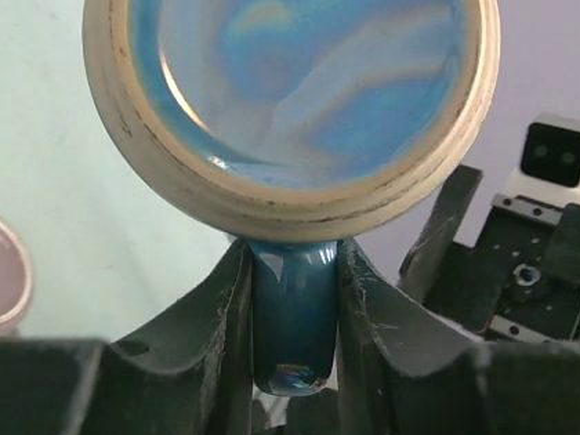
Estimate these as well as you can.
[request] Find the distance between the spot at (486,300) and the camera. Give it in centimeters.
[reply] Around 33 centimeters.
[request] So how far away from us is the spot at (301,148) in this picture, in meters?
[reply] Somewhere near 0.11 meters.
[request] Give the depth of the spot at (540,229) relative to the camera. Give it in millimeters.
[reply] Maybe 347 millimeters.
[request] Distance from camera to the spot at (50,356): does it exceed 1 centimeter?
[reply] Yes
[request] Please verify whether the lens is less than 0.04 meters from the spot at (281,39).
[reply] No
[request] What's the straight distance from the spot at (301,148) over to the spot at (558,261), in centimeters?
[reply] It's about 27 centimeters.
